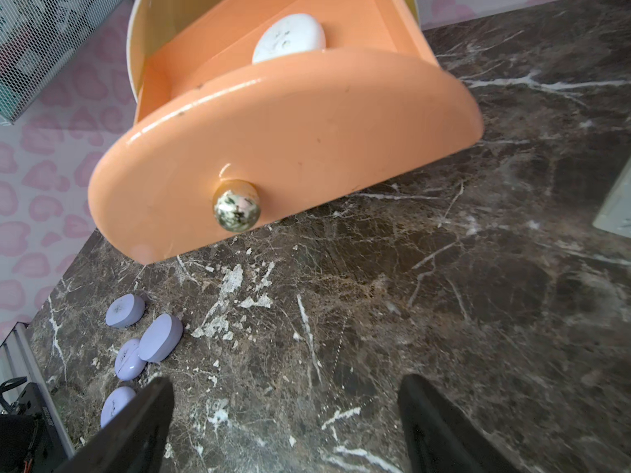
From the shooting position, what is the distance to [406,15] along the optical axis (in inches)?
5.10

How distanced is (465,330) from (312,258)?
157 millimetres

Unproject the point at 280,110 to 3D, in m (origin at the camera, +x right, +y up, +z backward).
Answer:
(-0.013, 0.041, -0.096)

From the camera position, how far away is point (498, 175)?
28.9cm

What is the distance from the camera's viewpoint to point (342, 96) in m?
0.096

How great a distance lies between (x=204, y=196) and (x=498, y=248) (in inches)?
9.78

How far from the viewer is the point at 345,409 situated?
0.243 meters

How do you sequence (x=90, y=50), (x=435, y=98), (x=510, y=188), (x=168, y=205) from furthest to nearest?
1. (x=90, y=50)
2. (x=510, y=188)
3. (x=168, y=205)
4. (x=435, y=98)

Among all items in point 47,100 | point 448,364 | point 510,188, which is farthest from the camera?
point 47,100

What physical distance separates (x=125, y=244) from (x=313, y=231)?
218mm

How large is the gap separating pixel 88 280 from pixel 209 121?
0.592 meters

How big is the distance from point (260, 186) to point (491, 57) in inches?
14.81

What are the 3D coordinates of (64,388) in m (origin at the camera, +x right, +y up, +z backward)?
(-0.391, -0.222, -0.386)

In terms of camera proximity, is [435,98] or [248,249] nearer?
[435,98]

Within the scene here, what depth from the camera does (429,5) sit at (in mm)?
442

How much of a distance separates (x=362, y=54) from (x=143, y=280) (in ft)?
1.544

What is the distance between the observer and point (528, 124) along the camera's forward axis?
30.2 cm

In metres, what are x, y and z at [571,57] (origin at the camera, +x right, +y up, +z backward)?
(0.259, 0.172, -0.319)

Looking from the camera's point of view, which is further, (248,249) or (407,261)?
(248,249)

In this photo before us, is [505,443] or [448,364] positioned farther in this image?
[448,364]

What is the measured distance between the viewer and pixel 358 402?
0.795 ft

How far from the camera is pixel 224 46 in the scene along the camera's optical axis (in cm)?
20.7

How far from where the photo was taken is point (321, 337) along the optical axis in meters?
0.279
